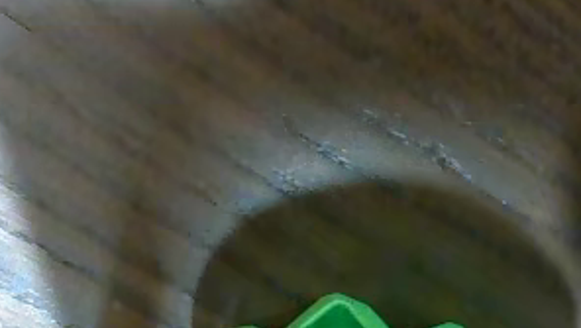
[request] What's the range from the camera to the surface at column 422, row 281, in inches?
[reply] ~3 in
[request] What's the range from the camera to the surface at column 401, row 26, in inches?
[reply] ~3 in
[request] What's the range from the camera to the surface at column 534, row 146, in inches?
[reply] ~3 in
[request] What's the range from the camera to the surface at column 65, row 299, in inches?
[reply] ~4 in
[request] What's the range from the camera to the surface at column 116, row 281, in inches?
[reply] ~3 in
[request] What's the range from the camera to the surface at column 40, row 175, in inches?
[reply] ~3 in
